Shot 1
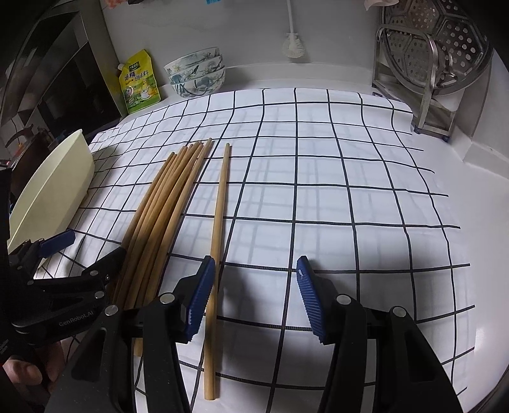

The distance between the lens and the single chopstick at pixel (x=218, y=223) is 0.15 metres.
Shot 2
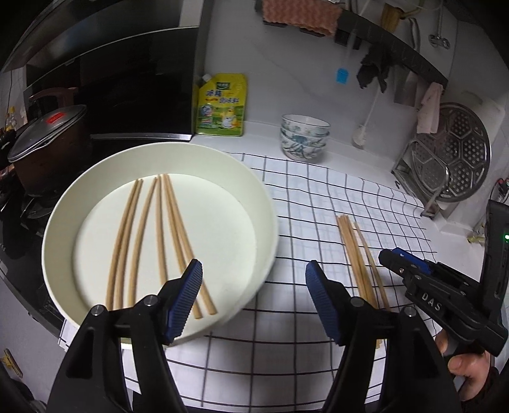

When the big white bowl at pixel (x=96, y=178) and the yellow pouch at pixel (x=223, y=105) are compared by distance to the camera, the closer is the big white bowl.
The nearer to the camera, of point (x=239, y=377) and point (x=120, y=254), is point (x=239, y=377).
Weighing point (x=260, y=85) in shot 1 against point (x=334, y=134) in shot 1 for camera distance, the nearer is point (x=334, y=134) in shot 1.
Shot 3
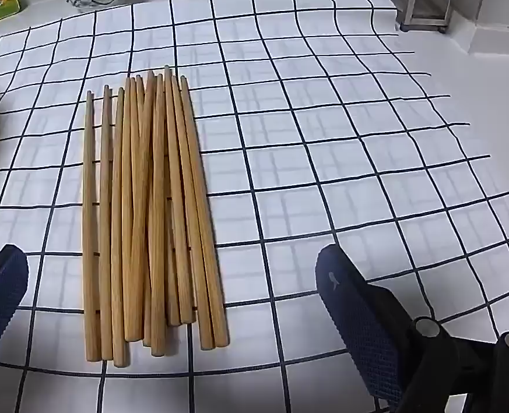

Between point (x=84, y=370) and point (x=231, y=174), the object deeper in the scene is point (x=231, y=174).
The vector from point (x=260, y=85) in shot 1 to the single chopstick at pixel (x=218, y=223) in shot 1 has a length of 0.35 metres.
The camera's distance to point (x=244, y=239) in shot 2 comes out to 0.25 metres.
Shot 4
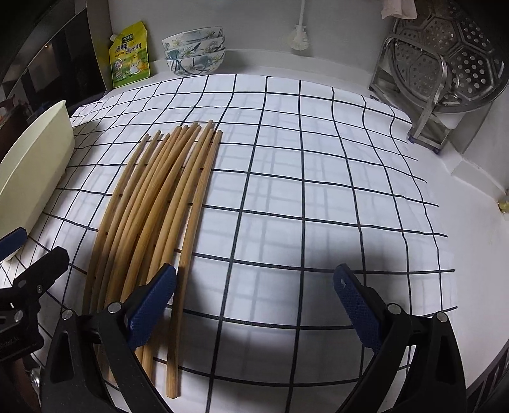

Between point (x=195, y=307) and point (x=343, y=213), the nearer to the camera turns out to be point (x=195, y=307).
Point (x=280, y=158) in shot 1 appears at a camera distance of 0.19 metres.
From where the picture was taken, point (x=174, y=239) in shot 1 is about 0.15 metres away.
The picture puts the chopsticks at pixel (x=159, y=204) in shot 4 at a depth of 0.14 metres.
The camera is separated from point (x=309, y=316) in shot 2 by 0.21 metres.
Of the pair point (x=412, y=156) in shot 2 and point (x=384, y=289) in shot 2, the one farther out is point (x=412, y=156) in shot 2.
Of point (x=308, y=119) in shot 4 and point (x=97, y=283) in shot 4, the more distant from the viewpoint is point (x=308, y=119) in shot 4.
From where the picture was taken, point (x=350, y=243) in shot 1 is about 0.13 metres away.
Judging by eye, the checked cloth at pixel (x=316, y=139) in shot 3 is 0.27 metres from the camera.
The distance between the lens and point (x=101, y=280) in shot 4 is 0.11 metres.
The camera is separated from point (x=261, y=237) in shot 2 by 0.23 metres.
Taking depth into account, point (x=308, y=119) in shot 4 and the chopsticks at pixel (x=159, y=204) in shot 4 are 0.20 metres apart.
